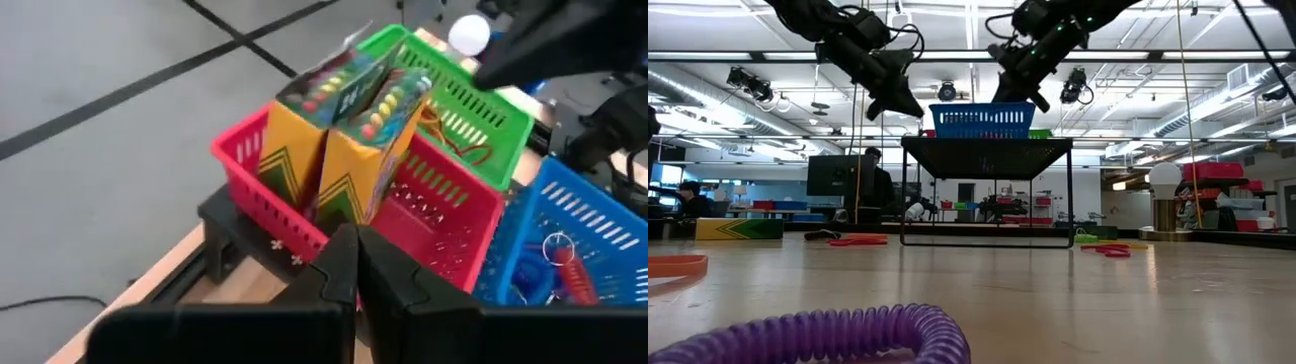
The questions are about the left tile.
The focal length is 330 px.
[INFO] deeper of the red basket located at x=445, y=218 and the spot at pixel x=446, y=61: spot at pixel x=446, y=61
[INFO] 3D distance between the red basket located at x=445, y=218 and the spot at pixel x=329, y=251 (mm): 181
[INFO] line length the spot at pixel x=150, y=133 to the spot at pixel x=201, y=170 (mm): 277
